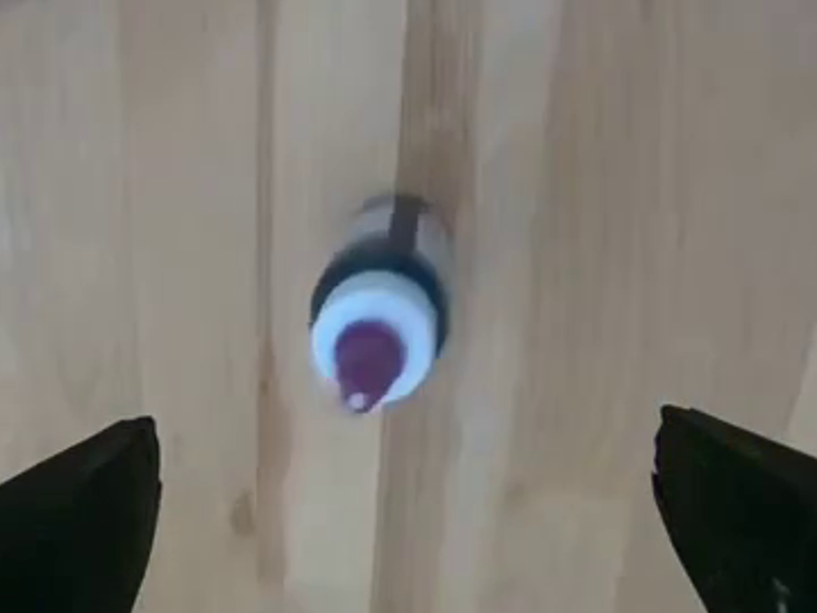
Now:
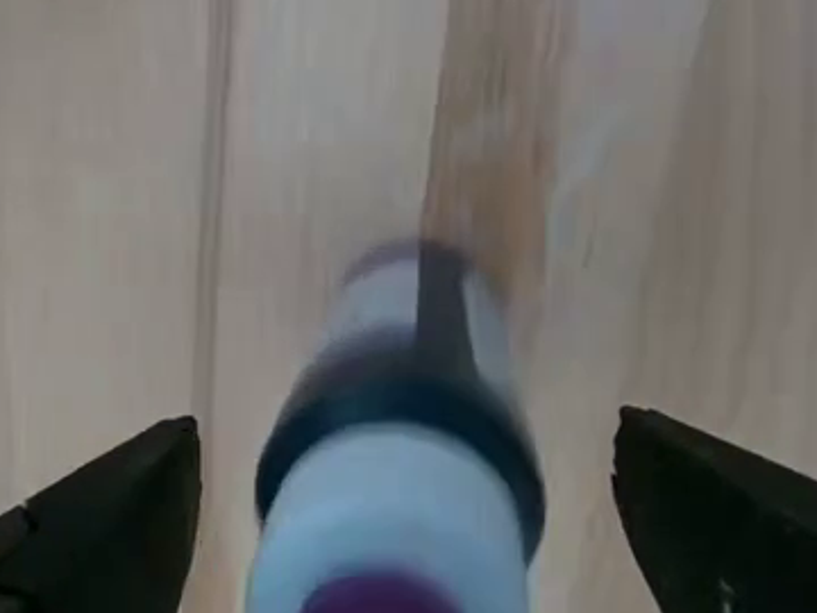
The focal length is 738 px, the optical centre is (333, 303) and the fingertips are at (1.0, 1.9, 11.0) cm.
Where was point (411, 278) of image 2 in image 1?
[389, 211]
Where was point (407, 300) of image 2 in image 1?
[385, 220]
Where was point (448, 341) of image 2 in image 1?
[407, 243]
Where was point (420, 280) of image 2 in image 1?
[394, 211]
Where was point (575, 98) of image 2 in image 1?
[485, 102]
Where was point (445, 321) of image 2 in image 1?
[408, 236]
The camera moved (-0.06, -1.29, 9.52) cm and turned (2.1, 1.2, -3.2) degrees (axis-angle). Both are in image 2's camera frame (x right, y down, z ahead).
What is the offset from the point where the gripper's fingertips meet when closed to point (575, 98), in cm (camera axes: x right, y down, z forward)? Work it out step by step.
Same point in image 1: (485, 102)
Lens distortion: small
Without the rotation = (485, 102) rotated by (-2.1, -1.2, 3.2) degrees = (478, 140)
Disparity in x = 478 - 575 = -97 px
Pixels from centre = 478 - 333 = 145 px
Depth = (focal length × move right - pixels from centre × move ahead) / disparity = (738 × (-0.06) - 145 × 9.52) / (-97) = (-44.28 - 1380.4) / (-97) = -1424.68 / (-97) = 14.7 cm
Right of the camera = (x - centre x) × depth / focal length = (575 - 333) × 14.7 / 738 = 4.8 cm
Down from the camera = (y - centre y) × depth / focal length = (98 - 303) × 14.7 / 738 = -4.1 cm
Offset = (right, down, depth) - fingertips = (4.8, -4.1, 14.7) - (1.0, 1.9, 11.0) = (3.8, -6.0, 3.7) cm
Between the fingers? no
